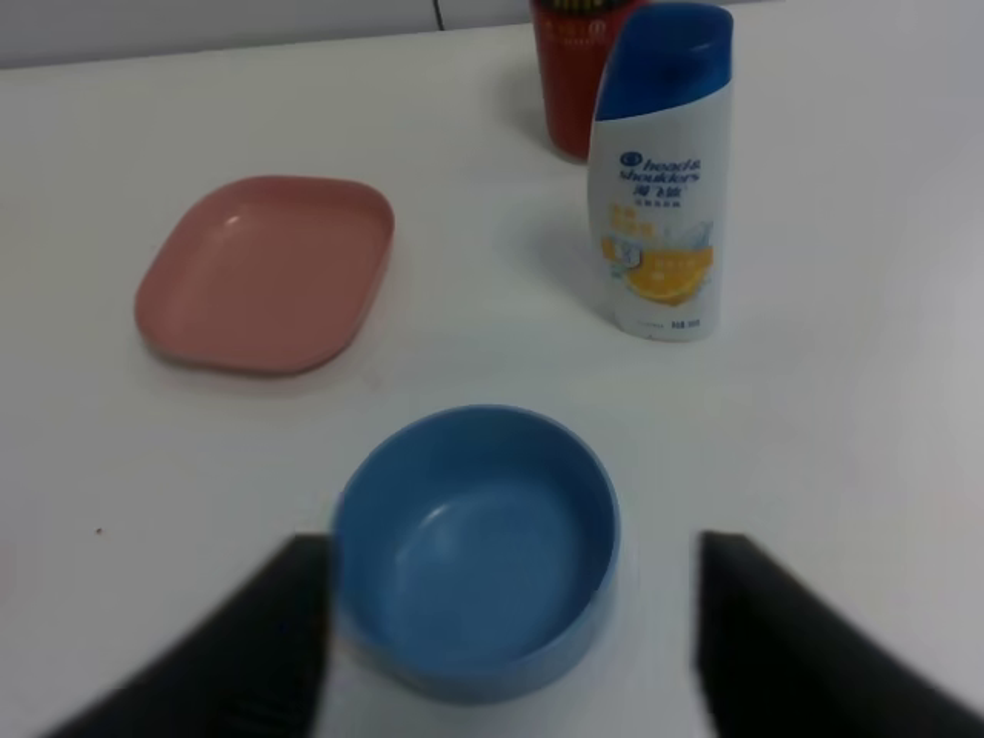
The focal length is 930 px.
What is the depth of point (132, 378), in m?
0.500
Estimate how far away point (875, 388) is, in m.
0.434
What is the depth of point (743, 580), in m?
0.103
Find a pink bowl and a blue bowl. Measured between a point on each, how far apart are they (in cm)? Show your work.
Pink bowl: pixel (262, 285), depth ≈ 52.6 cm
Blue bowl: pixel (477, 523), depth ≈ 41.0 cm
Offset across the image ≈ 16.8 cm
Depth offset = 52.6 − 41.0 = 11.6 cm
Total distance = √(offset across the image² + depth offset²) = √(16.8² + 11.6²) = 20.4 cm
